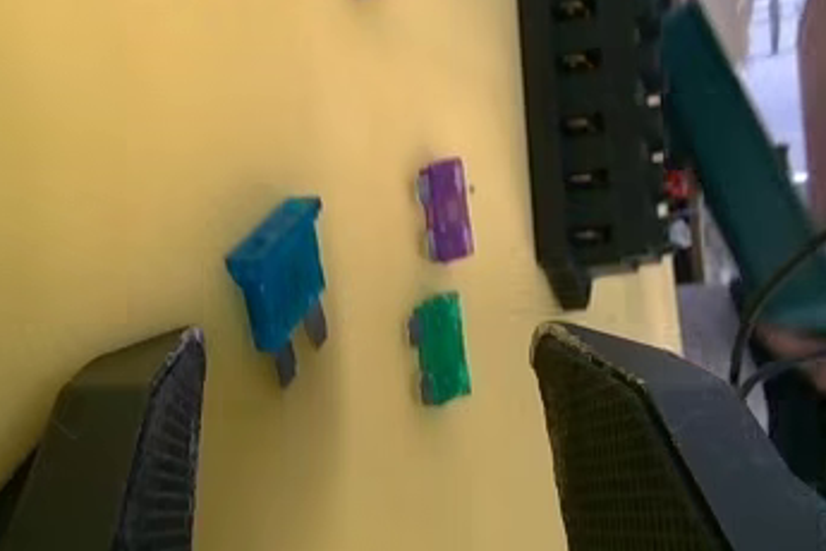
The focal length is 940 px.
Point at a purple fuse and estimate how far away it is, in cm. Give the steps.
Location: (441, 178)
Edges: (436, 160), (452, 259)
Size in the image = √((452 − 436)² + (259 − 160)²) = 100 px
Real size ≈ 1.9 cm
Depth = focal length × real size / size in the image = 940 × 1.9 / 100 = 17.9 cm
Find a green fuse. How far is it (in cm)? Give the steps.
Location: (436, 319)
Edges: (431, 297), (444, 404)
Size in the image = √((444 − 431)² + (404 − 297)²) = 108 px
Real size ≈ 1.9 cm
Depth = focal length × real size / size in the image = 940 × 1.9 / 108 = 16.5 cm
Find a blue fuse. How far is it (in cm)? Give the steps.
Location: (276, 262)
Edges: (271, 211), (281, 385)
Size in the image = √((281 − 271)² + (385 − 211)²) = 174 px
Real size ≈ 2.2 cm
Depth = focal length × real size / size in the image = 940 × 2.2 / 174 = 11.9 cm
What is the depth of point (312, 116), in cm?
13.5
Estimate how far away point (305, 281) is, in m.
0.119
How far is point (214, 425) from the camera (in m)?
0.104
